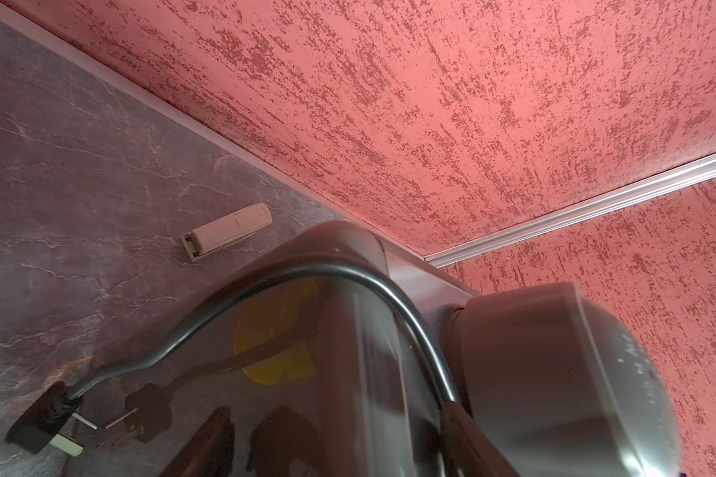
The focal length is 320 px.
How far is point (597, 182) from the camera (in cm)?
67.9
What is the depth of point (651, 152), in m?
0.598
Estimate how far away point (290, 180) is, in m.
0.536
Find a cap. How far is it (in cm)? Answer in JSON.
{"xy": [573, 401], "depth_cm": 8.8}
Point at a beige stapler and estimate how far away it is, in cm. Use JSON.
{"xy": [227, 231], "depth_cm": 35.0}
